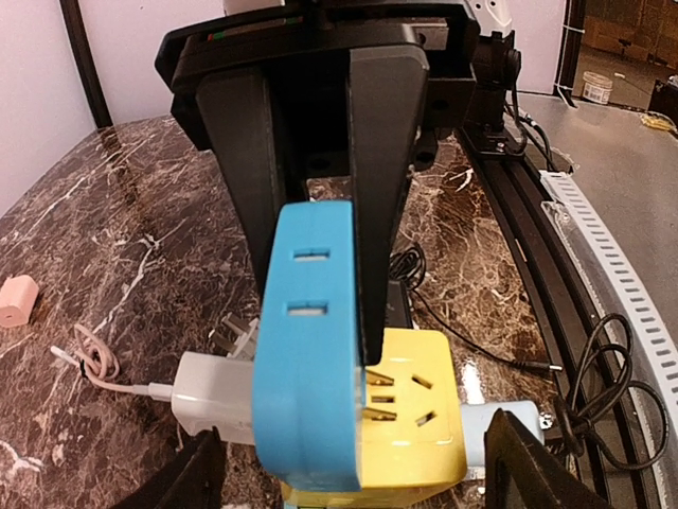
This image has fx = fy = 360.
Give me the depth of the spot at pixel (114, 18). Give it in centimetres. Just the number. 56.0
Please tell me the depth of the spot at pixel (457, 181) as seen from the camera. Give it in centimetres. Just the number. 37.4
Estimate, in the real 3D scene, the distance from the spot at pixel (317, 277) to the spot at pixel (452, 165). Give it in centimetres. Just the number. 37.9
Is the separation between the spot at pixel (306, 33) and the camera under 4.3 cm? no
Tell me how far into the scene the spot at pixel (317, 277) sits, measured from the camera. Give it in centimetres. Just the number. 6.6
